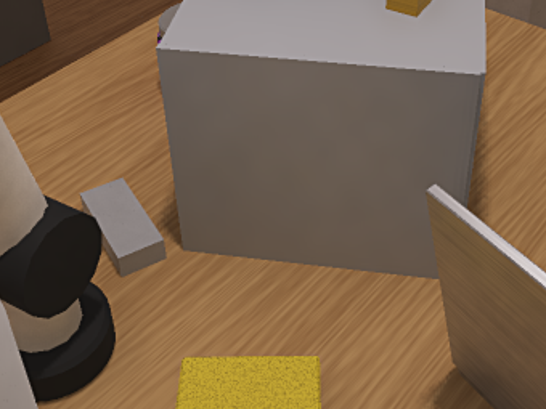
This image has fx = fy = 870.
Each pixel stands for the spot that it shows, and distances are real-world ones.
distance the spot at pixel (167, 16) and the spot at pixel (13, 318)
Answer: 14.9 inches.
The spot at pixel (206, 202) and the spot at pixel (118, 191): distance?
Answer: 4.4 inches.
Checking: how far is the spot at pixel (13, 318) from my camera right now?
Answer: 25.1 inches.
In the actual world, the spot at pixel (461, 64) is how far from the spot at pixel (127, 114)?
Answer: 17.0 inches.
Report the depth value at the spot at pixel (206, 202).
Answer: 28.9 inches.
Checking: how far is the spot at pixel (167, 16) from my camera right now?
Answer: 34.9 inches.
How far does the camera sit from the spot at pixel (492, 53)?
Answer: 39.0 inches.
